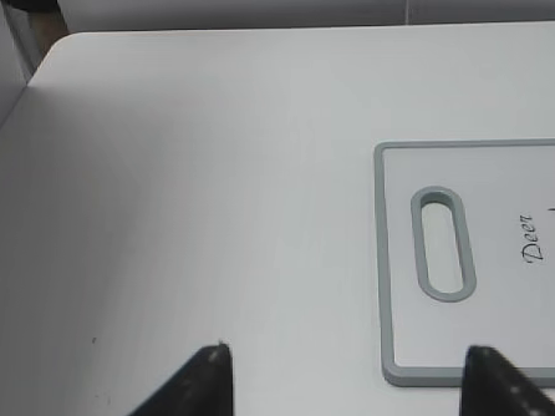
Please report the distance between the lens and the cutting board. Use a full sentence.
The range from the camera to the cutting board is 424 mm.
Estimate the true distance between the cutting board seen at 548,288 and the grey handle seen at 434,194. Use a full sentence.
As the crow flies, the cutting board seen at 548,288 to the grey handle seen at 434,194 is 116 mm.
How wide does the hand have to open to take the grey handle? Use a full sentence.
The real width of the grey handle is roughly 41 mm.
